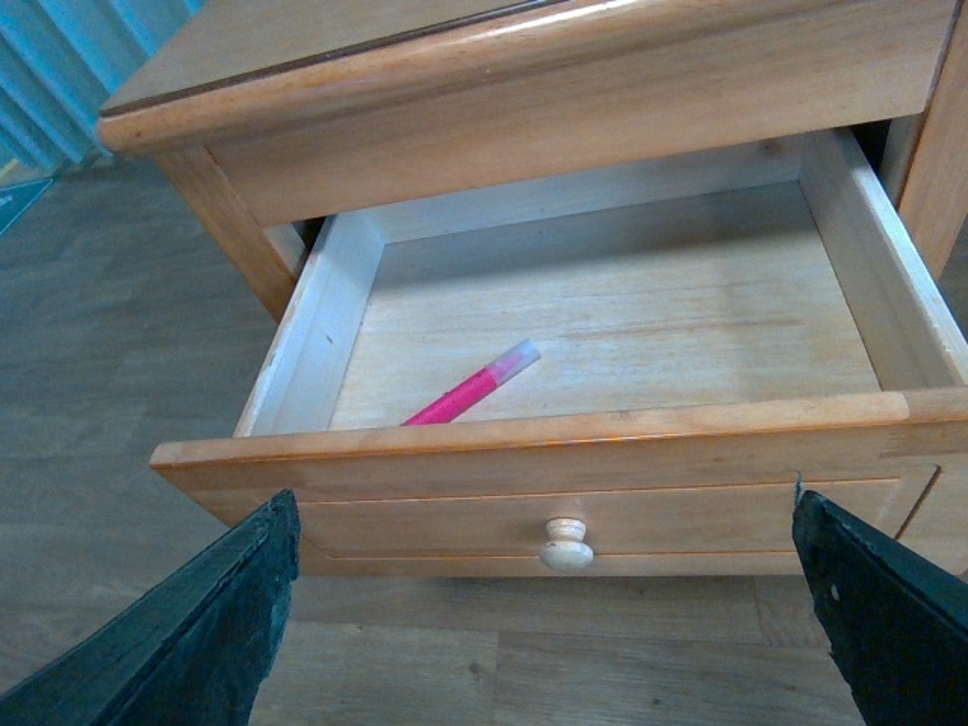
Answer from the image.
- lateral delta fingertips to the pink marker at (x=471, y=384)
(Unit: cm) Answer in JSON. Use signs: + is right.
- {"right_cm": -1.8}
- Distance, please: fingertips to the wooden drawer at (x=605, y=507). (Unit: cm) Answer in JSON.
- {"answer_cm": 17.9}
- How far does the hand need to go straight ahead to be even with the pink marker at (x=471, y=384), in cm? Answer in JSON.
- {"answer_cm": 26.0}
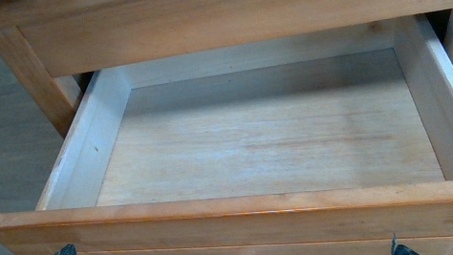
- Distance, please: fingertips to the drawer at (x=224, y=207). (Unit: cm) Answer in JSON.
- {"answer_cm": 13.9}
